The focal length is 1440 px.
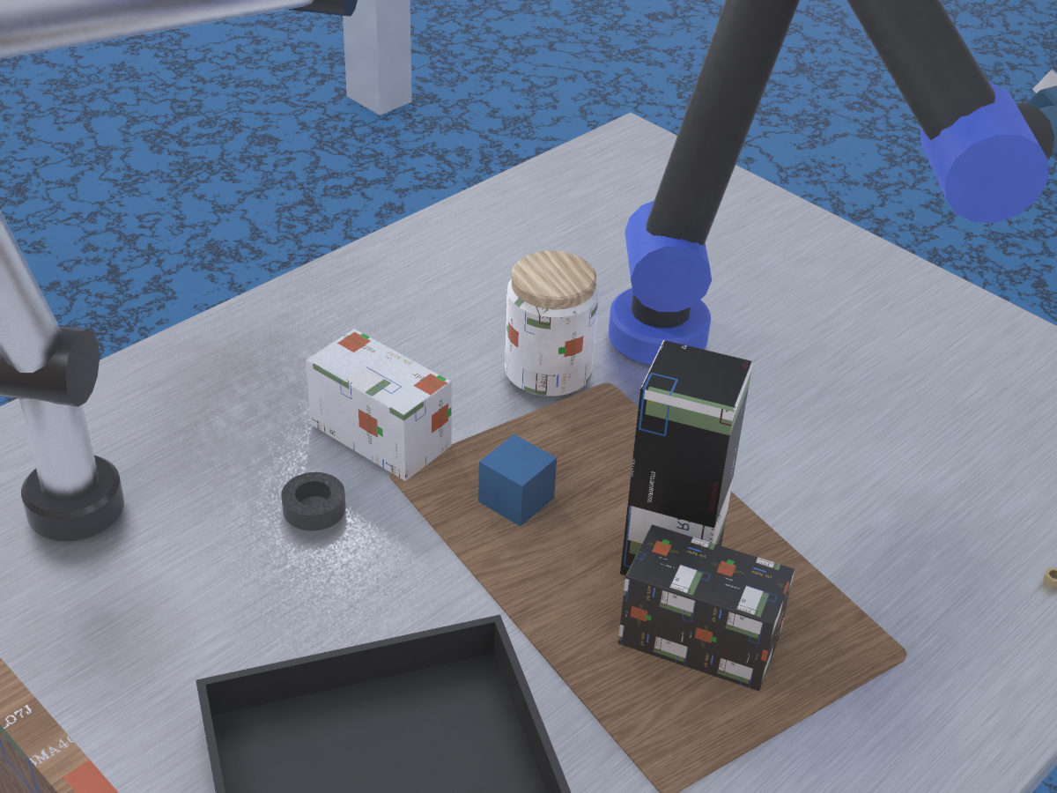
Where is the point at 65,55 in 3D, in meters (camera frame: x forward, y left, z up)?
(3.889, 1.252, 0.921)

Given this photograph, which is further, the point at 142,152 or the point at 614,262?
the point at 142,152

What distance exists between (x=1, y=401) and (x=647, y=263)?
1785 millimetres

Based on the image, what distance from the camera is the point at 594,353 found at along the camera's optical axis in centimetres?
149.0

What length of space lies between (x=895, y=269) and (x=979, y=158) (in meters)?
0.535

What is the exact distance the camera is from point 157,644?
46.10 inches

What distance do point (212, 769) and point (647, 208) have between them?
0.713 meters

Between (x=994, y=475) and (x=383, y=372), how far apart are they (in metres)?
0.586

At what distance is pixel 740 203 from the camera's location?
5.673 ft

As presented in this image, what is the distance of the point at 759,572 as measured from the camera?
114.2 centimetres

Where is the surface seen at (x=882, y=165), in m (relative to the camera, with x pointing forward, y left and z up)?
(3.595, -0.884, 0.578)

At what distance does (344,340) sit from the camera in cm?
135.7

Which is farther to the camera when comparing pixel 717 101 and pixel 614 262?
pixel 614 262

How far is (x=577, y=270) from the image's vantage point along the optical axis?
4.554 ft

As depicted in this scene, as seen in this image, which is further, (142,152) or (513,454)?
(142,152)

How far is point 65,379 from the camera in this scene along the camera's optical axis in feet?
3.758

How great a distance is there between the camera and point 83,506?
1241mm

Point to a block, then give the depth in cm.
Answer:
(517, 479), 126.3 cm
